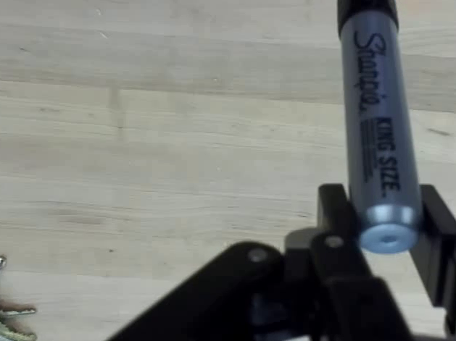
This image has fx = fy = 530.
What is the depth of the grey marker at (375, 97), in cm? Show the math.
Real span ≈ 1.9 cm
Edge pixels: (345, 101), (404, 94)
Span in pixels = √((404 - 345)² + (101 - 94)²) = 59 px
Depth = focal length × real span / span in pixels = 530 × 1.9 / 59 = 17.1 cm
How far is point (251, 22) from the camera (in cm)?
38.9
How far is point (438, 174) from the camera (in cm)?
43.4
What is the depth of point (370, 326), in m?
0.091
